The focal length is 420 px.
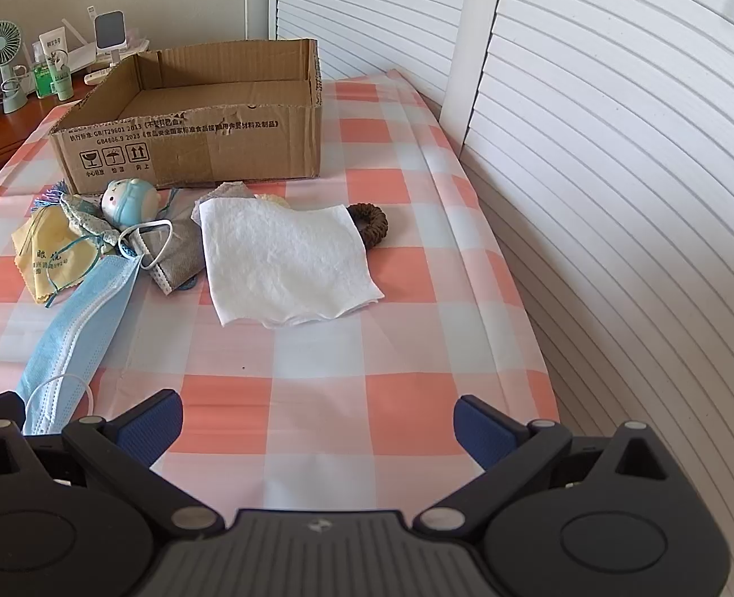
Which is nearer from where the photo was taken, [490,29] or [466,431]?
[466,431]

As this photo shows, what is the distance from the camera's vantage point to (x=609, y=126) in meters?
0.318

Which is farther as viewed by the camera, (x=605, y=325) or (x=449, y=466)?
(x=605, y=325)

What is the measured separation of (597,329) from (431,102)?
0.393 m

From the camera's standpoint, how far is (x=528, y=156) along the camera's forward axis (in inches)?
16.47

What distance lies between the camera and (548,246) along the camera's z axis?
1.441 feet

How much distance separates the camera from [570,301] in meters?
0.432

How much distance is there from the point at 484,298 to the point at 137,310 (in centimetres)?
25.3

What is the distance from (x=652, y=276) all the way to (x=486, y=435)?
1.078 ft

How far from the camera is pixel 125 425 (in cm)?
8.6

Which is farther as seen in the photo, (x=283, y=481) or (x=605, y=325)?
(x=605, y=325)

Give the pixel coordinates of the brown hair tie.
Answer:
(373,222)

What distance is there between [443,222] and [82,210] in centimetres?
30.8

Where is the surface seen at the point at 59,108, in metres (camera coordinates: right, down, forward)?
(-0.469, -0.300, 0.476)

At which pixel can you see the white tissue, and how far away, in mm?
(282,262), 284 mm

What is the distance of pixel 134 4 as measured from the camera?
0.743 meters

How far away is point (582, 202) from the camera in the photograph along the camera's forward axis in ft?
1.243

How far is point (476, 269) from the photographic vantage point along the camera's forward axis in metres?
0.326

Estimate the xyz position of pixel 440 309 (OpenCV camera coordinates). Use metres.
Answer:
(0.052, 0.008, 0.296)
